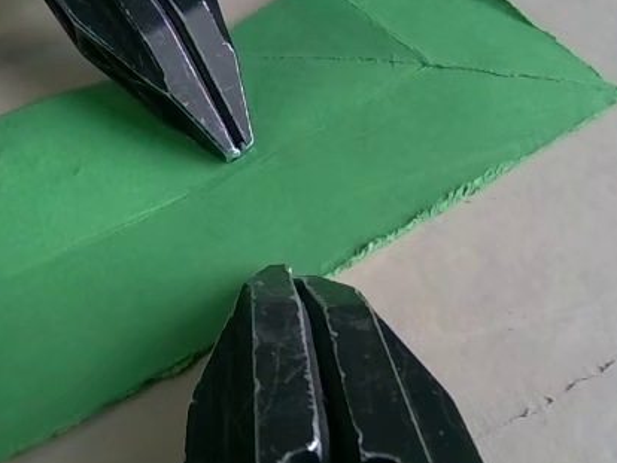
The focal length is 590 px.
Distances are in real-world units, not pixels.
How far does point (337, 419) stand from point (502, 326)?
0.053 metres

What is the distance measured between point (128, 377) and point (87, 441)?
12 mm

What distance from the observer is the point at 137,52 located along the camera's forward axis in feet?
0.367

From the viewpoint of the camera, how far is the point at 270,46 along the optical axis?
139 mm

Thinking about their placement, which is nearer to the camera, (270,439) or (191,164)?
(270,439)

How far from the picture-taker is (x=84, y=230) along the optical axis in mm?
114

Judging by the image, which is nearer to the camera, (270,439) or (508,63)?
(270,439)

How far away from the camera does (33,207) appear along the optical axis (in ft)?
0.381

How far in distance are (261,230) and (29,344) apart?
48 mm

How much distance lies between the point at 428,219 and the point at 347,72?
0.039m

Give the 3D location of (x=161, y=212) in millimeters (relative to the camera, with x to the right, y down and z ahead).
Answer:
(-30, -4, 118)

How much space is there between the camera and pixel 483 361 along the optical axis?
0.104m

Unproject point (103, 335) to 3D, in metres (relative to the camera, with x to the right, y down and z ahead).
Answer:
(-0.037, 0.019, 0.102)

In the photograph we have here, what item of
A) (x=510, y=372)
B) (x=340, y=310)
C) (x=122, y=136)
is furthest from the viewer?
(x=122, y=136)

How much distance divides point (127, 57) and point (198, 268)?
4.4 centimetres

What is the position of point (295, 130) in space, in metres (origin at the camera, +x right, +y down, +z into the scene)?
(-0.003, -0.022, 0.127)

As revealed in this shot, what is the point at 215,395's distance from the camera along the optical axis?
6.7 cm

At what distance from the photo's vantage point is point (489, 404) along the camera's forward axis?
0.100 m

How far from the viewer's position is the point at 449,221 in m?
0.121

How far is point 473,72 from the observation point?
136mm

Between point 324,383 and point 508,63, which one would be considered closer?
point 324,383

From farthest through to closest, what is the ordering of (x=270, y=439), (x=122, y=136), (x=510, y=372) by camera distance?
(x=122, y=136)
(x=510, y=372)
(x=270, y=439)

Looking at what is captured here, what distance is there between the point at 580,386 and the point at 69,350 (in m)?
0.088
